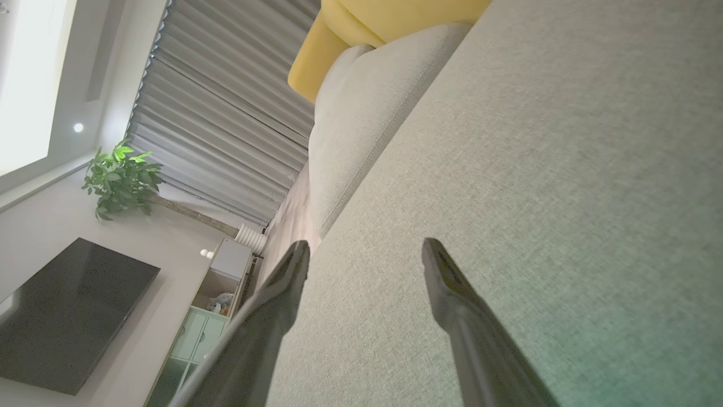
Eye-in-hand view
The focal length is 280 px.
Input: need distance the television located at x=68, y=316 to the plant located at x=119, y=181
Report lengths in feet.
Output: 4.6 feet
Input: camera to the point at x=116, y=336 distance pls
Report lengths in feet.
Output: 6.5 feet
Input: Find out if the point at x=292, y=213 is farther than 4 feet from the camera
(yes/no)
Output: Yes
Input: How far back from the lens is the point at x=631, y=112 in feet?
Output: 0.4 feet
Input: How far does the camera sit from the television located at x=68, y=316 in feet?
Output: 6.1 feet
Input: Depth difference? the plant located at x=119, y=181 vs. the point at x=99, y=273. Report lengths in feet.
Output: 1.6 feet
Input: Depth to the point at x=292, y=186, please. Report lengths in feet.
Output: 12.5 feet
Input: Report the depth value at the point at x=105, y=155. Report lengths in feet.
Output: 9.0 feet
